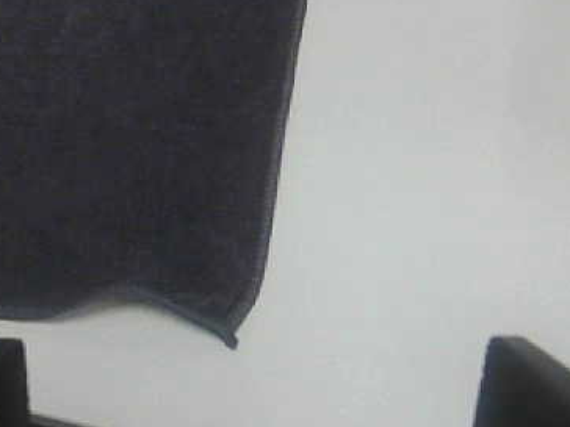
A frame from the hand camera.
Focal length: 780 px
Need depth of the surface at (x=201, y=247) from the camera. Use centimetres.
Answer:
38.5 centimetres
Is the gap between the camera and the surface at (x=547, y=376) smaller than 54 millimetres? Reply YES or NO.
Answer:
NO
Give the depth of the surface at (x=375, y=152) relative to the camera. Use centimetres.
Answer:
41.7 centimetres
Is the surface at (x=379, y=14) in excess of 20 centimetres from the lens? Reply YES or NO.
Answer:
YES
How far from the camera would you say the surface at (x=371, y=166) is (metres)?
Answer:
0.412 metres
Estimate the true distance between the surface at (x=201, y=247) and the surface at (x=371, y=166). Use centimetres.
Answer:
10.0 centimetres
